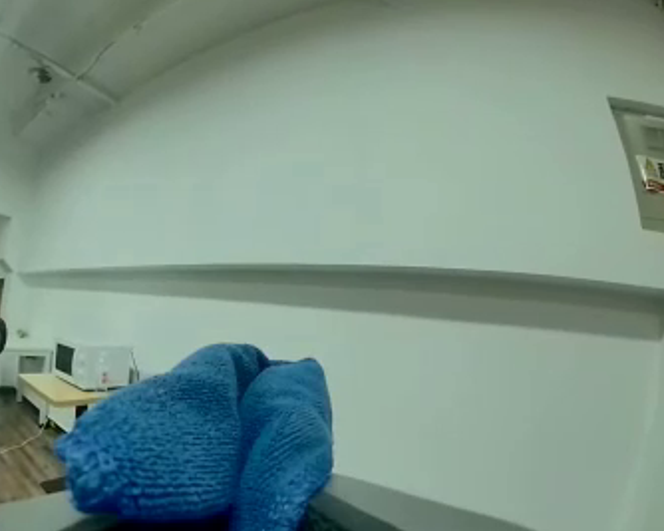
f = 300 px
Query: Need depth of the surface at <492, 162> from the camera. Reply in plain English.
Result: The scene depth at the surface at <492, 162> is 1.08 meters.
Query: Need depth of the surface at <505, 366> from the camera. Reply in plain English.
Result: The scene depth at the surface at <505, 366> is 1.04 meters.
Query: Need depth of the surface at <289, 50> from the camera. Reply in plain English.
Result: The scene depth at the surface at <289, 50> is 1.48 meters.
